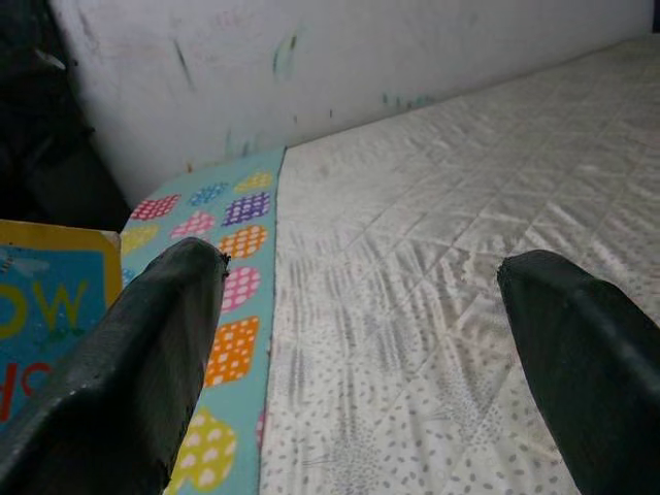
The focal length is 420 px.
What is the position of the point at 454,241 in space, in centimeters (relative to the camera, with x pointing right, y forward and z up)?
(21.3, 71.8, 0.4)

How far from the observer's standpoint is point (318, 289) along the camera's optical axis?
28.42 inches

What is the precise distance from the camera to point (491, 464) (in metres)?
0.41

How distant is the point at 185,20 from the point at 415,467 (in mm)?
1267

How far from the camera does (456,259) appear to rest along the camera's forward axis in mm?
678

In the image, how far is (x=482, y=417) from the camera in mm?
451

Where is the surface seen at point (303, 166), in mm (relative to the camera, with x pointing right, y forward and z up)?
(-74, 1207, 223)

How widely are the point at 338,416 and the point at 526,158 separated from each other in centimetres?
67.7

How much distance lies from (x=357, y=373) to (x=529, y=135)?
0.73 m

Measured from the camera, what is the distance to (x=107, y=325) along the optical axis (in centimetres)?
6.2

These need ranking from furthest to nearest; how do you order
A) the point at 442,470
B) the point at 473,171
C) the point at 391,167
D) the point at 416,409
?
1. the point at 391,167
2. the point at 473,171
3. the point at 416,409
4. the point at 442,470

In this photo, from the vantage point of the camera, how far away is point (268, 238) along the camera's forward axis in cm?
91.7

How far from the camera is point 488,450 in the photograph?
16.57 inches

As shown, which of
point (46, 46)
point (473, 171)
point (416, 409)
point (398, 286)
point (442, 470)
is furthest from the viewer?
point (46, 46)

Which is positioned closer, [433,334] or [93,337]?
[93,337]

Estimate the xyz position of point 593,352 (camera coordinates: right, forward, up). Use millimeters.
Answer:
(43, 68, -18)

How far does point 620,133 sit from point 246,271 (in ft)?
2.67

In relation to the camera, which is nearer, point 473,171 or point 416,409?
point 416,409

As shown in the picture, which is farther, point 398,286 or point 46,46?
point 46,46

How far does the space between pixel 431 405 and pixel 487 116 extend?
90.2cm

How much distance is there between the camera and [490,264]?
64.4 centimetres

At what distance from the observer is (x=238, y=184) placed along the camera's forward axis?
1215 millimetres

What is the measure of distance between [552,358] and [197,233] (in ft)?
3.32
